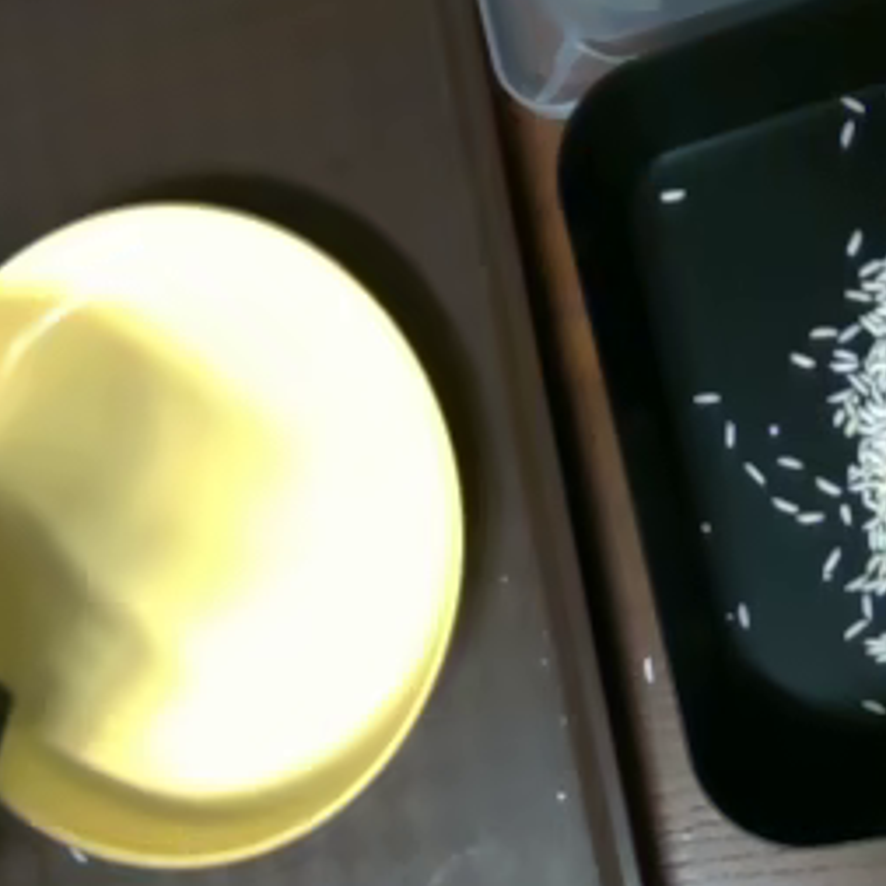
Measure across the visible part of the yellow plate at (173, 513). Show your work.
Real span ≈ 19.3 cm
Edges: (173, 208), (173, 866)
Span in the image = 866 - 208 = 658 px
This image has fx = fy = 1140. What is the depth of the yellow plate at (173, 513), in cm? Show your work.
Distance from the camera = focal length * real span / span in the image = 1140 * 19.3 / 658 = 33.4 cm
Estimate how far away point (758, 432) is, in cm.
29.5
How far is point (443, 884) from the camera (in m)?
0.323
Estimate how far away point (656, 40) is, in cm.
29.5
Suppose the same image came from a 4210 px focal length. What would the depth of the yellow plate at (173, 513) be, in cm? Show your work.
Distance from the camera = focal length * real span / span in the image = 4210 * 19.3 / 658 = 123.5 cm
